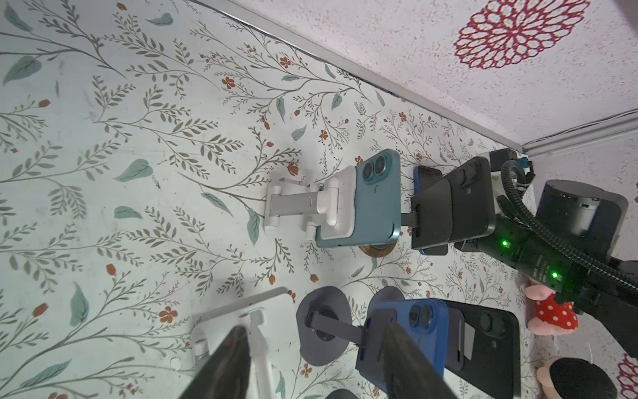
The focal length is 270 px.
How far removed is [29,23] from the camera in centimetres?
24.0

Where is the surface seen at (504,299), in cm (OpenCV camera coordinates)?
(38.5, 19.2, 57.3)

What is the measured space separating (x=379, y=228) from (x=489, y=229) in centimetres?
10.5

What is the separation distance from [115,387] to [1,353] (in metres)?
0.083

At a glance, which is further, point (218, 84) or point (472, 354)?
point (218, 84)

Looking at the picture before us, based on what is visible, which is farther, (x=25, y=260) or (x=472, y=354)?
(x=472, y=354)

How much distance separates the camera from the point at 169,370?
261 mm

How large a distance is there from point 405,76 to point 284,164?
32.7 cm

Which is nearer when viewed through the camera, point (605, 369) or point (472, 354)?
point (472, 354)

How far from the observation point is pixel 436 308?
0.197m

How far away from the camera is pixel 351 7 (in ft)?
1.253

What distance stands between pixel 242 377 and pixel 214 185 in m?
0.245

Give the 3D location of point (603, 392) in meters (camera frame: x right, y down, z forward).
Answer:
(0.525, 0.329, 0.517)

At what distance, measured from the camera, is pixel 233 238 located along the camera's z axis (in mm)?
307

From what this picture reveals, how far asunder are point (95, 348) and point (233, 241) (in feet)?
0.452

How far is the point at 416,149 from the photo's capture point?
0.499 metres

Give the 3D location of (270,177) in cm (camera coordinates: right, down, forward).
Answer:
(-6.2, -2.7, 34.1)

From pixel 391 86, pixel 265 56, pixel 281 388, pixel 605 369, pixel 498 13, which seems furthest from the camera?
pixel 605 369

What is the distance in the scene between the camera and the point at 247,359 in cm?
9.3

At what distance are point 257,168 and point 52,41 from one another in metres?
0.219

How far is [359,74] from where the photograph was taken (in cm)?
46.1

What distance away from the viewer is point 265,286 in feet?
1.044

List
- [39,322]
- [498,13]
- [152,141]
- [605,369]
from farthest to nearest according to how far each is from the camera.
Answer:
[605,369] → [498,13] → [152,141] → [39,322]
